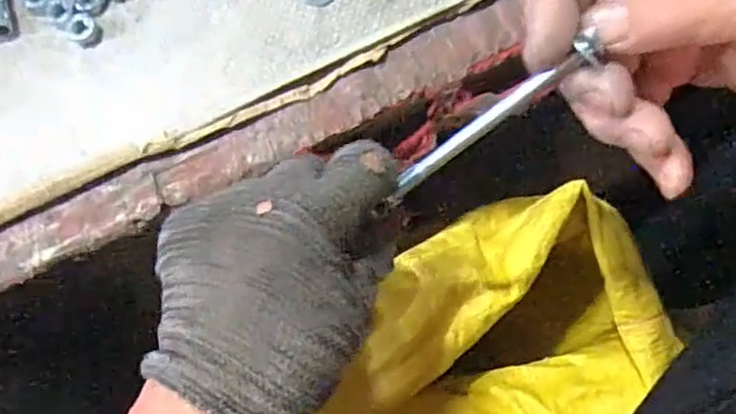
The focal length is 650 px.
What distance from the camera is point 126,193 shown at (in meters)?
0.298

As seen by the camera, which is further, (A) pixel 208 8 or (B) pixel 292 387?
(A) pixel 208 8

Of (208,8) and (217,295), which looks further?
(208,8)

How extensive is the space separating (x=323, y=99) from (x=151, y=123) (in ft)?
0.266

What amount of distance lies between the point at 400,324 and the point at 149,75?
0.624 feet

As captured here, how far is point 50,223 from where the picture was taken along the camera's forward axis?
29.4cm

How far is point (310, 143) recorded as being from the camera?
1.011 feet

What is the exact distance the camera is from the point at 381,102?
311 mm

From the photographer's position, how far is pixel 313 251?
0.230m

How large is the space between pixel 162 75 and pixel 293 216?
12.9 cm

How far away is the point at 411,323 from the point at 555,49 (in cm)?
19.9

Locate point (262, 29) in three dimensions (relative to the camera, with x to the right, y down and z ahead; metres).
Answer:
(-0.052, -0.087, 0.316)

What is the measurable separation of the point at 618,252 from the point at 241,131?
0.793ft

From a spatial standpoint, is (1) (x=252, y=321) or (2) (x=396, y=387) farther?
(2) (x=396, y=387)

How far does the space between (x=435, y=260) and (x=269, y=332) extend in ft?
0.587

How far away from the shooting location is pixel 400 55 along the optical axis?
316 mm

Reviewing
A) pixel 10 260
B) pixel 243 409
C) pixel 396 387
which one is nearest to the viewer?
pixel 243 409

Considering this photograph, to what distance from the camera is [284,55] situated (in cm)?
31.3

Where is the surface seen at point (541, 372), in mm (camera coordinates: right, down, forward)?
(113, 109, 428)

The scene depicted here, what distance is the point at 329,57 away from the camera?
1.029 ft

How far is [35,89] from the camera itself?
12.28 inches

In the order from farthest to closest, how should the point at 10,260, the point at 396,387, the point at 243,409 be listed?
the point at 396,387 → the point at 10,260 → the point at 243,409

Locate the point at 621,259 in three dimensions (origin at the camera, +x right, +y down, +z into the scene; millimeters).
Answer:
(156, 32, 403)
